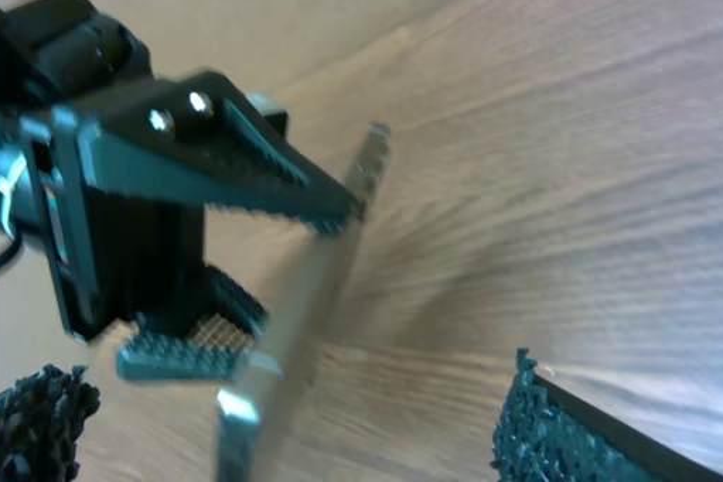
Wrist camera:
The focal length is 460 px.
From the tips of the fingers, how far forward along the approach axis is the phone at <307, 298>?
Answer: About 1.1 inches, forward only.
